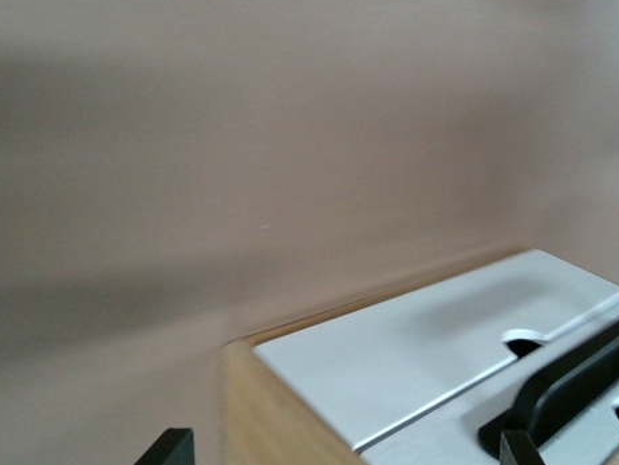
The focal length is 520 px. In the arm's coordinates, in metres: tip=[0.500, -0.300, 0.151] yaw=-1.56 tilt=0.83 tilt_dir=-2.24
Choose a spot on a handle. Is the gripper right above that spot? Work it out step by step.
Handle: at (574, 381)
Where the gripper would land: (160, 241)
Error right in the image ≈ 0.151 m
Error up in the image ≈ -0.081 m
Image right, in the arm's axes = (cos(yaw), sin(yaw)) = (cos(-1.56), sin(-1.56)) = (0.011, -1.000)
Image up, in the arm's axes = (-sin(yaw), cos(yaw)) = (1.000, 0.011)
Move = error right × image right + error up × image up = 0.151 × (0.011, -1.000) + (-0.081) × (1.000, 0.011) = (-0.079, -0.152) m
Goal = tip + move = (0.500, -0.300) + (-0.079, -0.152) = (0.421, -0.452) m
Distance to move = √((-0.079)² + (-0.152)²) = 0.171 m
Lined up (within 0.02 m)? 0.171 ≥ 0.02, so no
